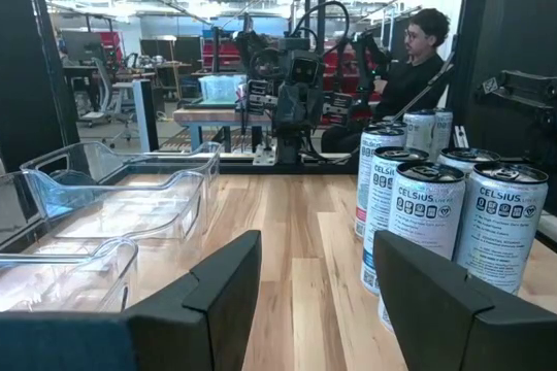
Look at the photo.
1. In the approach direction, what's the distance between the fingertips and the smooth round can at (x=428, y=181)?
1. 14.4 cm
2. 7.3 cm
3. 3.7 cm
1. 14.4 cm
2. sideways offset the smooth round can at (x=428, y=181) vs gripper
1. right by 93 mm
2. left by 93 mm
1. right by 93 mm
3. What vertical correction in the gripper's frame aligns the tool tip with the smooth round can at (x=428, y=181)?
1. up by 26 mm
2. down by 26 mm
2. down by 26 mm
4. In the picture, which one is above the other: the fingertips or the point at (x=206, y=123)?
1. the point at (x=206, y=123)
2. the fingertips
1. the point at (x=206, y=123)
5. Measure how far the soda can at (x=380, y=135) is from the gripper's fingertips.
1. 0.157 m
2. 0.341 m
2. 0.341 m
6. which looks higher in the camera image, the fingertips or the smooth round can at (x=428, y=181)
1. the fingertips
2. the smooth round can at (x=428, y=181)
2. the smooth round can at (x=428, y=181)
